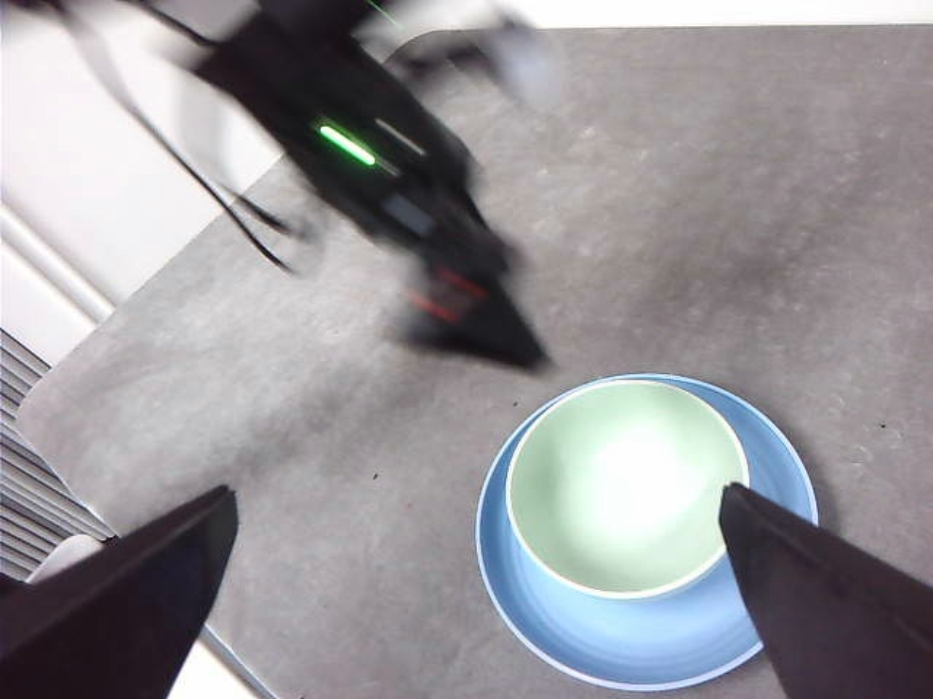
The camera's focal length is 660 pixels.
Query: how should the end effector move to reach the plate at (675, 640), relative to itself
Measure in metres. Count right and up and forward as positive.
Result: 0.108, -0.209, 0.175
Query: Which way to the green bowl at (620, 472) from the tool tip, left or right?
Result: right
Query: How far does the hand need to go straight ahead to be even with the green bowl in metres?
Result: 0.269
